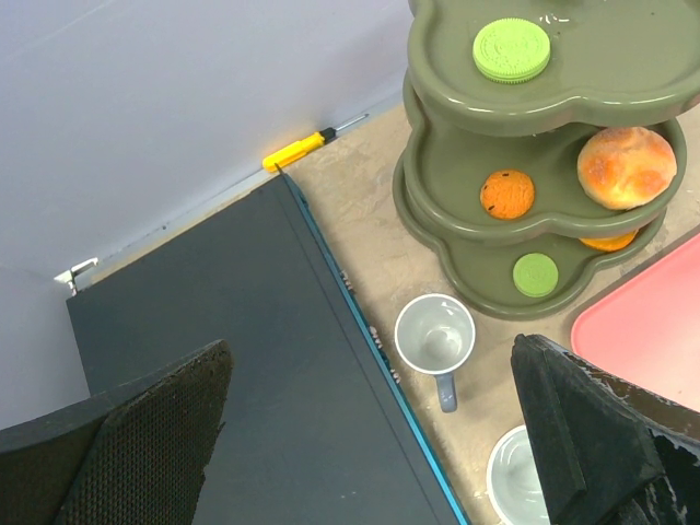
- right of the claw: the bun located at 627,163?
- Yes.
- To get my fingers lined up with the orange round located at 508,190, which way and how far do I move sideways? (in centimeters)
- Right 8.8 centimetres.
- Determine the left-right offset of the green round located at 511,41 from the fingertips. (in centimeters)
- Right 7.0 centimetres.
